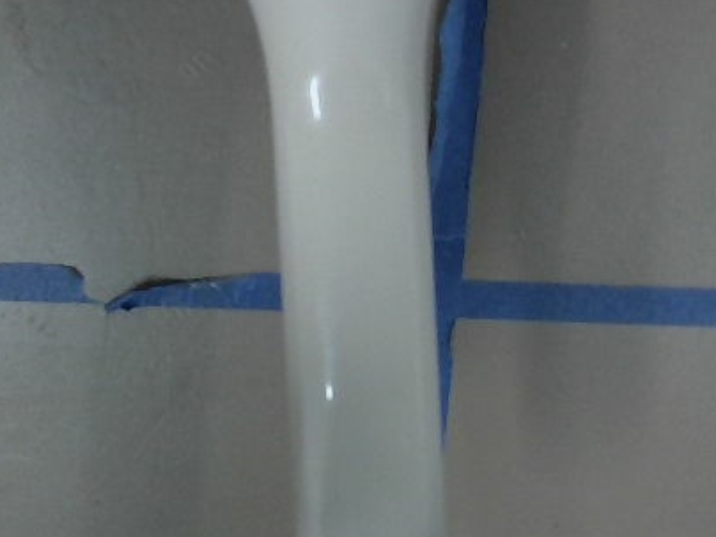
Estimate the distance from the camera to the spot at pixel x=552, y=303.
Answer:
Approx. 19.5 centimeters
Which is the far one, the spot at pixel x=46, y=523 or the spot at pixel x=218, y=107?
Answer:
The spot at pixel x=46, y=523
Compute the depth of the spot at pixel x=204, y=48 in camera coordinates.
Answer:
Approx. 17.2 centimeters
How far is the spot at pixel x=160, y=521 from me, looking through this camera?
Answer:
Approx. 21.8 centimeters
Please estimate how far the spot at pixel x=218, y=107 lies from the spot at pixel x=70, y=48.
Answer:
Approx. 3.3 centimeters
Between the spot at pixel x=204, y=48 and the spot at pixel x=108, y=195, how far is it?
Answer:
Approx. 4.0 centimeters
